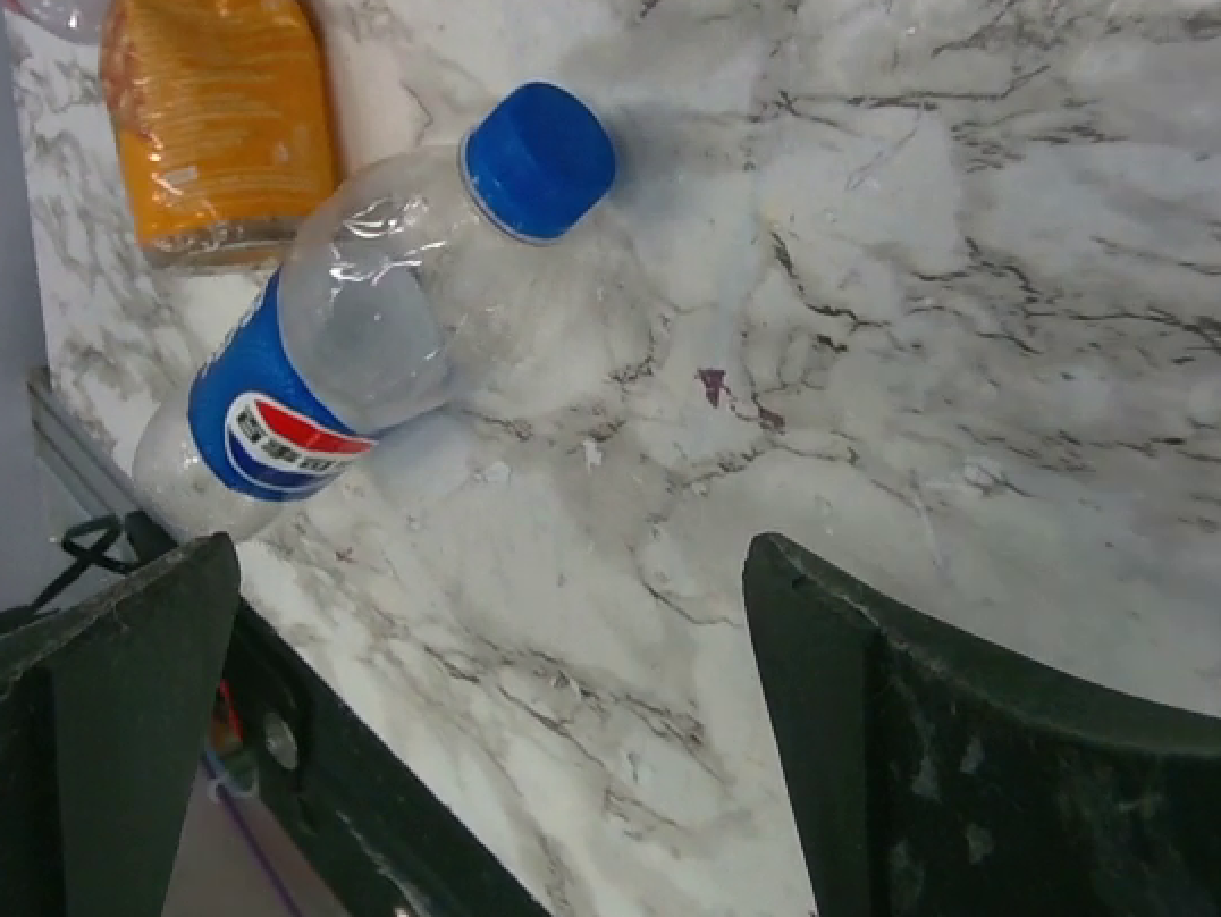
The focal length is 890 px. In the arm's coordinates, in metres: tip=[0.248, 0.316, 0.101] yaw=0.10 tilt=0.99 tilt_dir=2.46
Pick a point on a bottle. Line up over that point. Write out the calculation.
Bottle: at (411, 287)
Spot straight below the gripper: (761, 464)
Offset right in the picture ≈ -0.083 m
Offset up in the picture ≈ 0.038 m
Picture right, in the arm's axes = (cos(yaw), sin(yaw)) = (cos(0.10), sin(0.10)) = (0.995, 0.100)
Picture up, in the arm's axes = (-sin(yaw), cos(yaw)) = (-0.100, 0.995)
Move = offset right × picture right + offset up × picture up = -0.083 × (0.995, 0.100) + 0.038 × (-0.100, 0.995) = (-0.086, 0.030) m
Target = tip + move = (0.248, 0.316) + (-0.086, 0.030) = (0.162, 0.346) m
Length of the move = √((-0.086)² + 0.030²) = 0.091 m
Lined up to begin with (within 0.02 m)? 0.091 ≥ 0.02, so no
